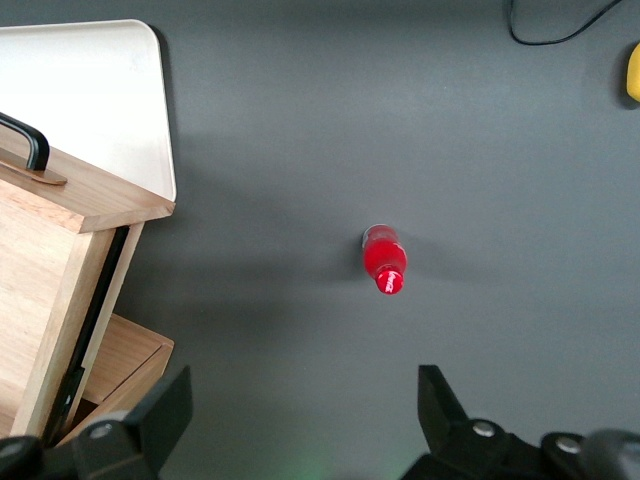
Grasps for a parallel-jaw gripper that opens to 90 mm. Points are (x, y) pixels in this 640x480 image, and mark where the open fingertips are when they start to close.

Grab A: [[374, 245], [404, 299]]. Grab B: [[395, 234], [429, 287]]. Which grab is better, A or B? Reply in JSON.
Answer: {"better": "A", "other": "misses"}

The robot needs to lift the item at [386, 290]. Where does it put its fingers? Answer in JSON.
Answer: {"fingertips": [[356, 270], [419, 275]]}

